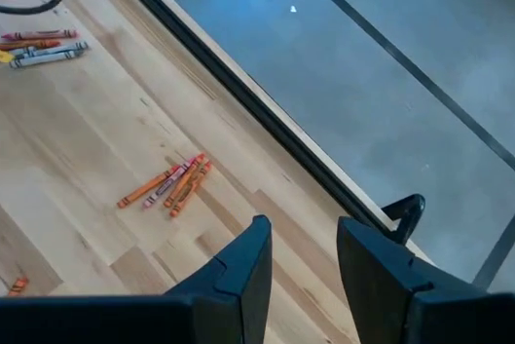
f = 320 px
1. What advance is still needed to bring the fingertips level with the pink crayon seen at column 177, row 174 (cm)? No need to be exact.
Only counting the approach direction, the pink crayon seen at column 177, row 174 is forward of the fingertip plane by 30 cm.
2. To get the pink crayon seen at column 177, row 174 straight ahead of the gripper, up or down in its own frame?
In the gripper frame, the vertical direction toward the pink crayon seen at column 177, row 174 is down.
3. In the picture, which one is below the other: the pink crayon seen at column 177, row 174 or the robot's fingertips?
In the picture, the robot's fingertips are below the pink crayon seen at column 177, row 174.
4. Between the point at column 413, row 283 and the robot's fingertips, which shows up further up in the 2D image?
In the 2D image, the robot's fingertips appear further up.
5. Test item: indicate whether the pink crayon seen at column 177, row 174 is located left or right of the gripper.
Relative to the end effector, the pink crayon seen at column 177, row 174 falls on the left.
